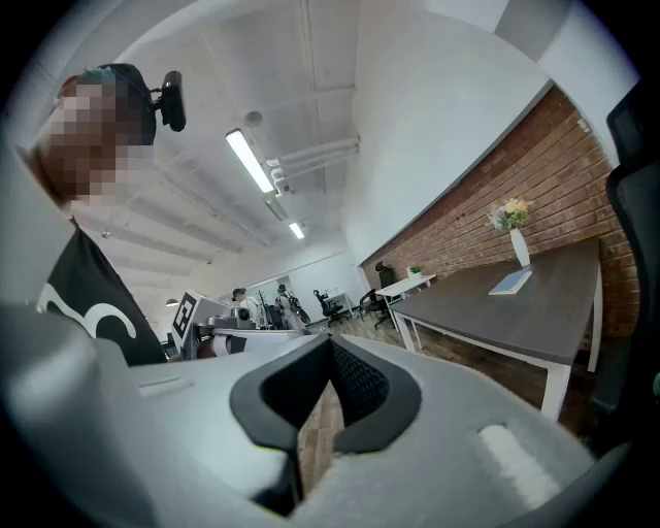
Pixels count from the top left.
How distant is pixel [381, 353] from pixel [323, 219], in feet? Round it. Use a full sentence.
The vector from pixel [323, 219] to pixel [381, 353] has a length of 16ft.

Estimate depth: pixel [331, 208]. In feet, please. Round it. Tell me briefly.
The distance from the camera to pixel [331, 208] is 14ft.

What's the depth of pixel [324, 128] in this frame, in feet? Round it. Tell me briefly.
Pixel [324, 128] appears at a camera distance of 6ft.

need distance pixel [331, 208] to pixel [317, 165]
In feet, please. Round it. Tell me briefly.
The straight-line distance between pixel [331, 208] and pixel [317, 165] is 7ft.

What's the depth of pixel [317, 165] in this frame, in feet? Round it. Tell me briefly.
The photo places pixel [317, 165] at a depth of 7ft.

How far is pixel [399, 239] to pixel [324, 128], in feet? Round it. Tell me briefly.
A string stretched from pixel [399, 239] to pixel [324, 128] would measure 6ft.

